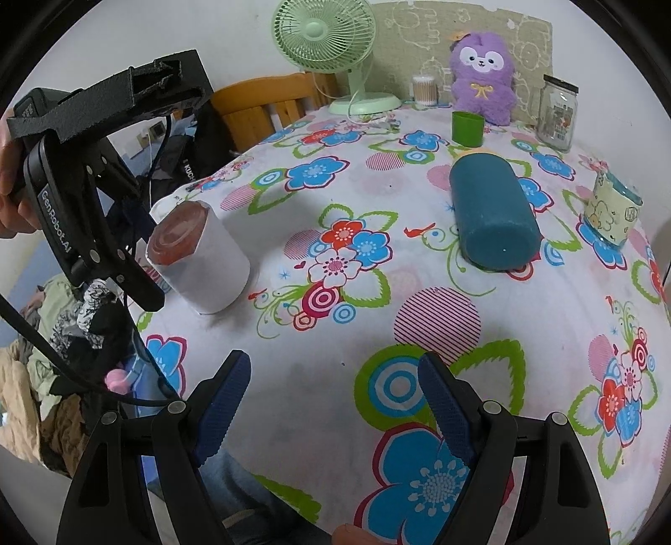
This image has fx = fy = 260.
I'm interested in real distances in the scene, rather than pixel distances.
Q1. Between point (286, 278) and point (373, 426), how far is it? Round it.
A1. Somewhere around 13 centimetres.

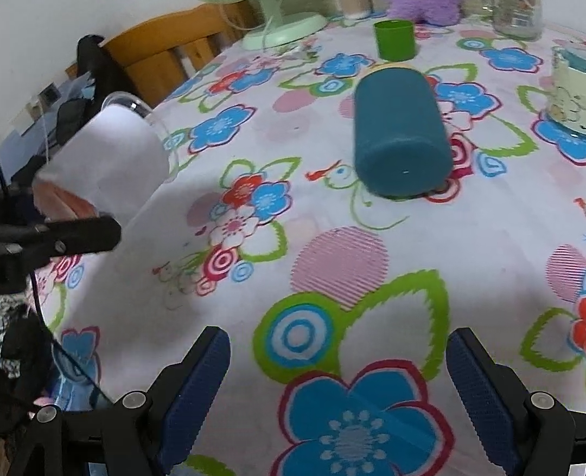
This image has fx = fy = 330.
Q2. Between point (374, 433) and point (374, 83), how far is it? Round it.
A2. Somewhere around 23 centimetres.

